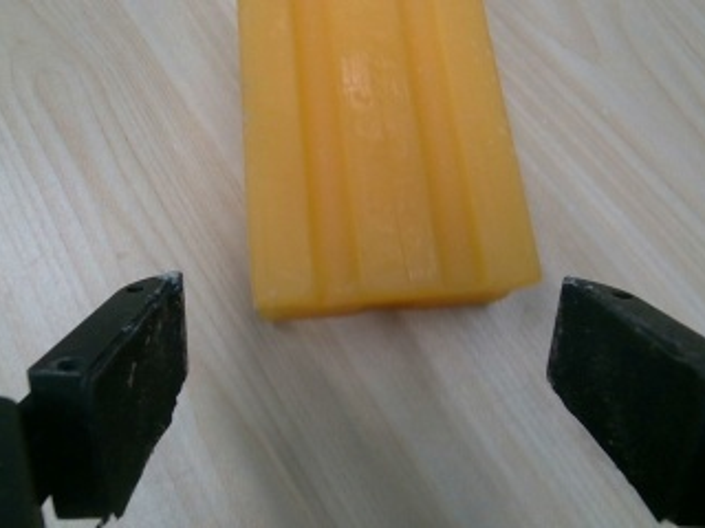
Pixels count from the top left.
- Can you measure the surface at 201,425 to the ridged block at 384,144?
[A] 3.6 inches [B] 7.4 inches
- A
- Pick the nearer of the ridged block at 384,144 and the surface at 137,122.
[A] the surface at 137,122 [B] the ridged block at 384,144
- B
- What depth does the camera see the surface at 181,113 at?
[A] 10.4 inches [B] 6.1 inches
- B
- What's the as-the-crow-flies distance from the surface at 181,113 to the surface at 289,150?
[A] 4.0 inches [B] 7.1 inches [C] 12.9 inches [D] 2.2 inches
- D
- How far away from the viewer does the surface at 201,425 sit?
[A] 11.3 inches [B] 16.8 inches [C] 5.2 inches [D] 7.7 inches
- C
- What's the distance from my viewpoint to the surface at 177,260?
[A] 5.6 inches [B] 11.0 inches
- A
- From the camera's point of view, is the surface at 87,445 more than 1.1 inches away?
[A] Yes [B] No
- A
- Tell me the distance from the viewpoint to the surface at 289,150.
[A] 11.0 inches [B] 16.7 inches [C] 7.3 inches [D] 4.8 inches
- D
